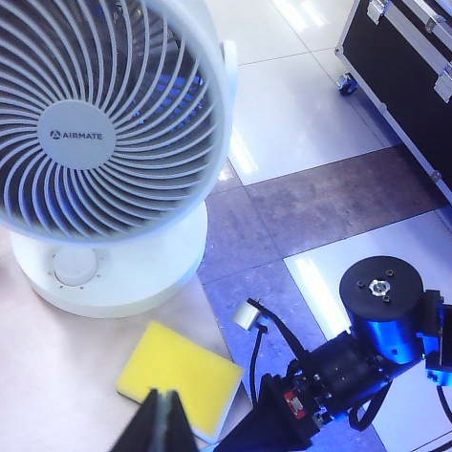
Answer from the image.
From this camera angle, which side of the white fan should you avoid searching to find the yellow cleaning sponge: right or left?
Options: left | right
left
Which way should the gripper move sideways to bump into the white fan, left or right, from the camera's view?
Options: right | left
left
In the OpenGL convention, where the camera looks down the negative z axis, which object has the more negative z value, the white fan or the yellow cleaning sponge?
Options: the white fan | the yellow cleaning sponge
the yellow cleaning sponge
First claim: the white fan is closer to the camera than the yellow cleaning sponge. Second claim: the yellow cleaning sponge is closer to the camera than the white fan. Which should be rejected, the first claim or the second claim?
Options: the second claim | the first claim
the second claim
